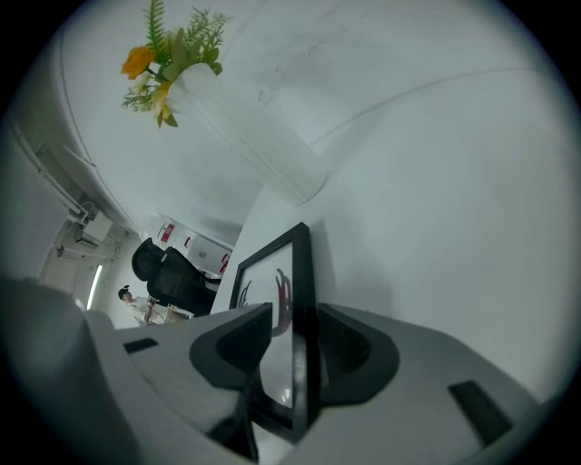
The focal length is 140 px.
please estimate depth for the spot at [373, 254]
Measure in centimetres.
around 11.0cm
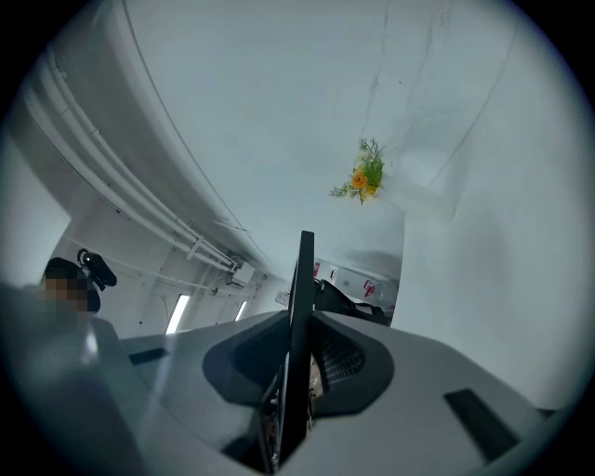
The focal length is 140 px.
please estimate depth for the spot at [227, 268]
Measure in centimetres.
around 275.2cm
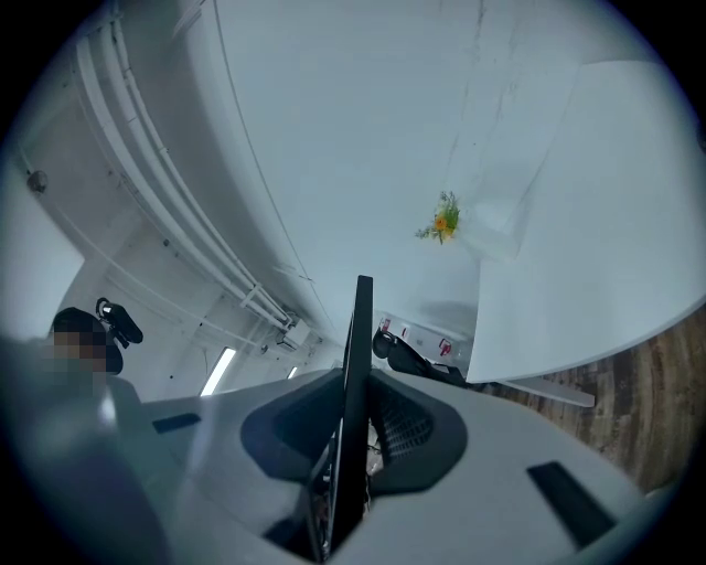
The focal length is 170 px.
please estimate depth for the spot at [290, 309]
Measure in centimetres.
around 427.9cm
